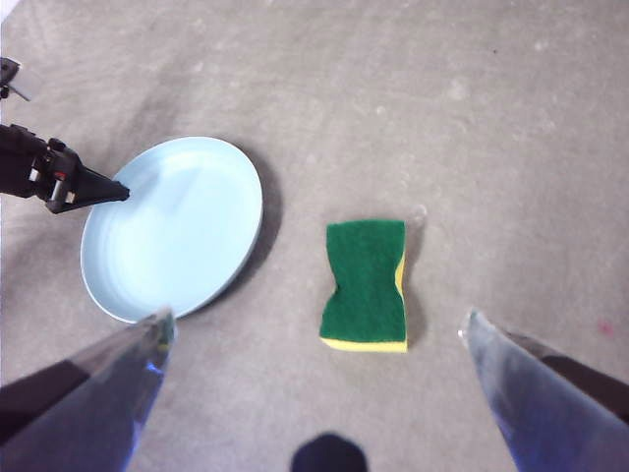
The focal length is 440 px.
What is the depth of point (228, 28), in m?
0.569
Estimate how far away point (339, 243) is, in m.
0.364
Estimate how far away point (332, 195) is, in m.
0.424
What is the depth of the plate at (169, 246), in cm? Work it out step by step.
Physical span ≈ 19.7 cm
Opposite edges: (113, 316), (231, 145)
Span in pixels = √((231 - 113)² + (316 - 145)²) = 208 px
Depth = focal length · physical span / span in pixels = 440 · 19.7 / 208 = 41.7 cm
